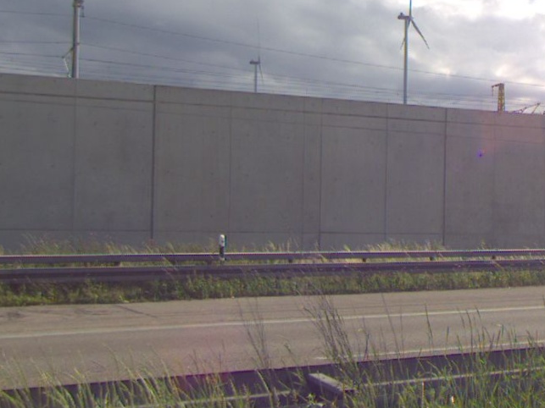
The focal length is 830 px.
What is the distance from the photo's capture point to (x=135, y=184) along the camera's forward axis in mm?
24637

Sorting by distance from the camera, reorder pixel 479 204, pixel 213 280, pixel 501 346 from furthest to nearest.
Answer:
pixel 479 204 → pixel 213 280 → pixel 501 346

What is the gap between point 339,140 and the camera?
88.7ft

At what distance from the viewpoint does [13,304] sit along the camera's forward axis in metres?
16.1

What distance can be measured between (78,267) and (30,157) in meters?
6.44

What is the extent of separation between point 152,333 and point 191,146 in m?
14.4

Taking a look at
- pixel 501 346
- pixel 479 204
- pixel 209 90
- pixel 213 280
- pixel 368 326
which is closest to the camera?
pixel 501 346

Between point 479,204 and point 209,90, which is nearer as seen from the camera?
point 209,90

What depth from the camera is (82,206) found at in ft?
79.1

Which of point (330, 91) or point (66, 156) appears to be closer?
point (66, 156)

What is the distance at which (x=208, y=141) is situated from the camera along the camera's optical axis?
25.4 m

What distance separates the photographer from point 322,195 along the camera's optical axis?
26828 millimetres

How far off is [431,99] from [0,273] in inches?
633

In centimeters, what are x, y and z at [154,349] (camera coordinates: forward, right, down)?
(991, -132, 161)

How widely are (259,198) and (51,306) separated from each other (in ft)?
36.7

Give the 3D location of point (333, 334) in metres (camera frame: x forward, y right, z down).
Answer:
(10.88, 0.81, 1.64)

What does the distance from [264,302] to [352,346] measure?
236 inches

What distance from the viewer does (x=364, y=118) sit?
27.3 m

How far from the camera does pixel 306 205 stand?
87.3 feet

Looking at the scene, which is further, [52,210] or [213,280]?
[52,210]

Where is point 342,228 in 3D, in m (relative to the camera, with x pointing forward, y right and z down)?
(27.07, 2.29, 0.76)

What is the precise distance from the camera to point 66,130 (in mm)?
24019

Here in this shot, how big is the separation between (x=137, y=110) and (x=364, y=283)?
871cm
